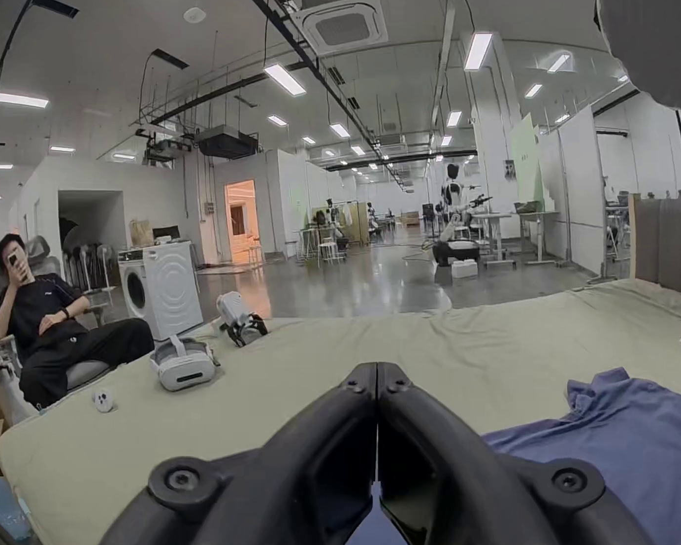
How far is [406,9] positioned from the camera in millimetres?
3480

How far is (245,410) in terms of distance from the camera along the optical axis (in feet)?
1.850

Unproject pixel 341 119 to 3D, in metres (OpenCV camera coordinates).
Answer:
(-0.047, -4.195, 6.908)

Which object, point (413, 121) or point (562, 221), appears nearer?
point (562, 221)

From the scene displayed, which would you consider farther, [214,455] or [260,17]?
[260,17]

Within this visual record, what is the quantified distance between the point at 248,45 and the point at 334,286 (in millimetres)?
5079

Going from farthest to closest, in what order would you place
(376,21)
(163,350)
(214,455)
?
(376,21)
(163,350)
(214,455)

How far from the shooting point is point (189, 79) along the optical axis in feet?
16.830

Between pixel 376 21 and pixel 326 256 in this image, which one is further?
pixel 326 256

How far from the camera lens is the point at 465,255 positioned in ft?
12.145

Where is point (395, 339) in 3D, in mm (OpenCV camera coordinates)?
(165, 211, 842)

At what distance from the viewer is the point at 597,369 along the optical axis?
41.9 cm

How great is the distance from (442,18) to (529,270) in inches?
196.47

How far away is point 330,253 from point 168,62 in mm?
6018

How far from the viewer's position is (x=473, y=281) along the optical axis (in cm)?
304.4

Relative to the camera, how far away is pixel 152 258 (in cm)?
213.8

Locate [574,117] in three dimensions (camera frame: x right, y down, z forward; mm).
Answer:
(2465, -1612, 1915)

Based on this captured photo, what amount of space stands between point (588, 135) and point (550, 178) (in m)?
1.292

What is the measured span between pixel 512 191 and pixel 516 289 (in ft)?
11.312

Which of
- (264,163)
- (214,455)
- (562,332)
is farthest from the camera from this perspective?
(264,163)

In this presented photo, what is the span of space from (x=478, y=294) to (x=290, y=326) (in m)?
2.155

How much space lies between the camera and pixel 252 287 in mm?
4631

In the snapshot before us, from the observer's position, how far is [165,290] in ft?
7.371
